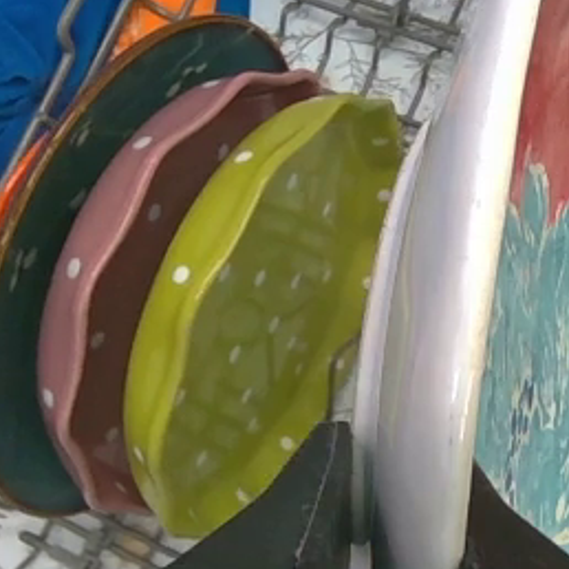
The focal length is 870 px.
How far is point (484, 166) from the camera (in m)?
0.10
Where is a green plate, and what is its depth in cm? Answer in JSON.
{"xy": [254, 305], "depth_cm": 33.9}
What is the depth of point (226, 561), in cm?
8.7
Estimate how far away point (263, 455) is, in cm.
41.0
